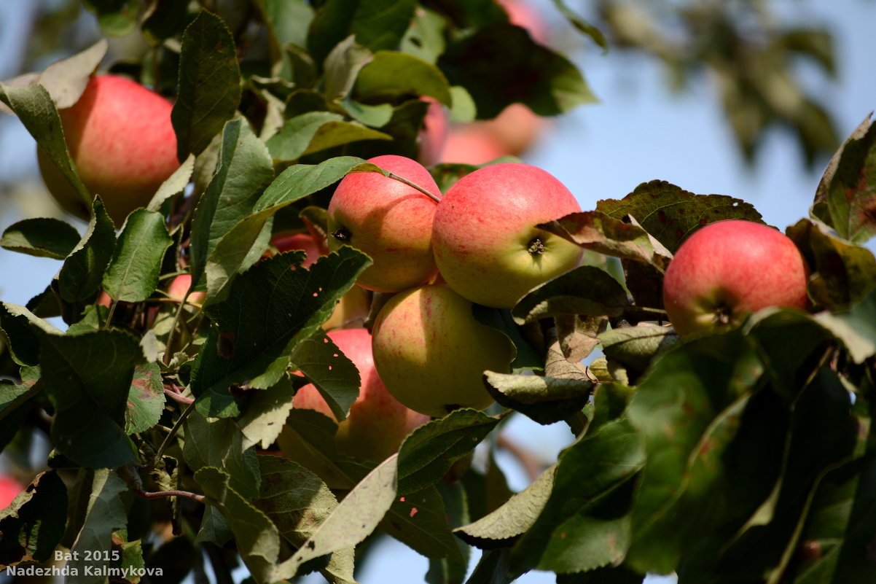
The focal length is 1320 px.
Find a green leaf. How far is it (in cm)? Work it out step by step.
Pixel: (267, 324)
Endpoints: (194, 394), (350, 248)
Size in the image = √((350 - 194)² + (394 - 248)²) = 214 px
Real size ≈ 8.7 cm
Depth = focal length × real size / size in the image = 1320 × 8.7 / 214 = 53.7 cm
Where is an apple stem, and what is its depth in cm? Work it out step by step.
Pixel: (413, 186)
Endpoints: (389, 173), (440, 200)
Size in the image = √((440 - 389)² + (200 - 173)²) = 58 px
Real size ≈ 2.4 cm
Depth = focal length × real size / size in the image = 1320 × 2.4 / 58 = 54.6 cm
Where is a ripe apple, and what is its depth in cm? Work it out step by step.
Pixel: (502, 232)
Endpoints: (451, 286), (554, 178)
Size in the image = √((554 - 451)² + (286 - 178)²) = 149 px
Real size ≈ 6.1 cm
Depth = focal length × real size / size in the image = 1320 × 6.1 / 149 = 54.0 cm
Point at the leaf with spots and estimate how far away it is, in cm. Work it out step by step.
Pixel: (675, 211)
Endpoints: (597, 208), (759, 214)
Size in the image = √((759 - 597)² + (214 - 208)²) = 162 px
Real size ≈ 6.8 cm
Depth = focal length × real size / size in the image = 1320 × 6.8 / 162 = 55.4 cm
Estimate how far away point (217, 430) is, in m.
0.55
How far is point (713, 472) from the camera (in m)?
0.44
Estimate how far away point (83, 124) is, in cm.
71.1
